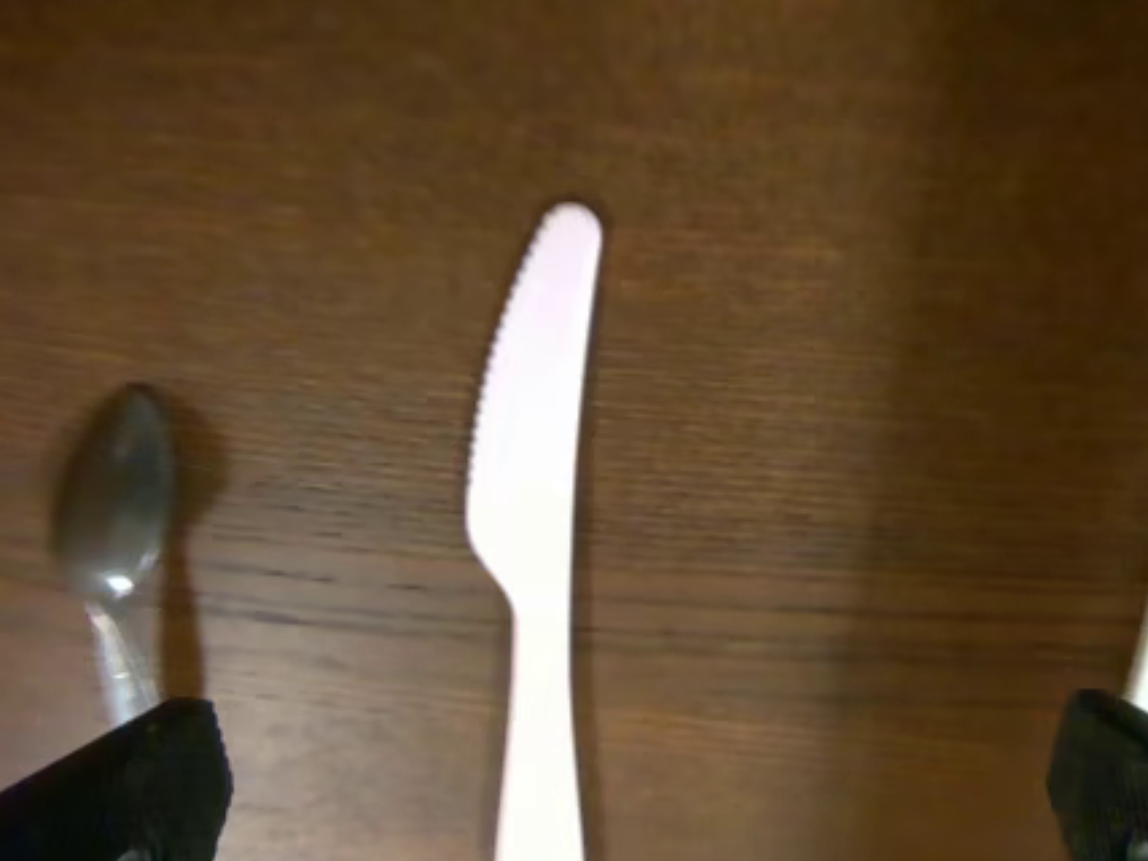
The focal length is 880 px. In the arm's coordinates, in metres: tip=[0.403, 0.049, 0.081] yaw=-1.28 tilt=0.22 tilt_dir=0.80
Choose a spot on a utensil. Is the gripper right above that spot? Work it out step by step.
Utensil: pixel (530, 388)
Spot straight below the gripper: (686, 491)
Gap right in the image ≈ -0.031 m
Gap up in the image ≈ 0.021 m
Image right, in the arm's axes = (cos(yaw), sin(yaw)) = (cos(-1.28), sin(-1.28)) = (0.287, -0.958)
Image up, in the arm's axes = (-sin(yaw), cos(yaw)) = (0.958, 0.287)
Move = gap right · image right + gap up · image up = -0.031 · (0.287, -0.958) + 0.021 · (0.958, 0.287) = (0.011, 0.036) m
Goal = tip + move = (0.403, 0.049) + (0.011, 0.036) = (0.414, 0.085) m
Distance to move = √(0.011² + 0.036²) = 0.038 m
Lined up (within 0.02 m)? 0.038 ≥ 0.02, so no
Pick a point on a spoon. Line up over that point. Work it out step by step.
Spoon: pixel (119, 480)
Spot straight below the gripper: (686, 491)
Gap right in the image ≈ -0.115 m
Gap up in the image ≈ 0.001 m
Image right, in the arm's axes = (cos(yaw), sin(yaw)) = (cos(-1.28), sin(-1.28)) = (0.287, -0.958)
Image up, in the arm's axes = (-sin(yaw), cos(yaw)) = (0.958, 0.287)
Move = gap right · image right + gap up · image up = -0.115 · (0.287, -0.958) + 0.001 · (0.958, 0.287) = (-0.032, 0.110) m
Goal = tip + move = (0.403, 0.049) + (-0.032, 0.110) = (0.371, 0.159) m
Distance to move = √((-0.032)² + 0.110²) = 0.115 m
Already lined up (within 0.02 m)? 0.115 ≥ 0.02, so no
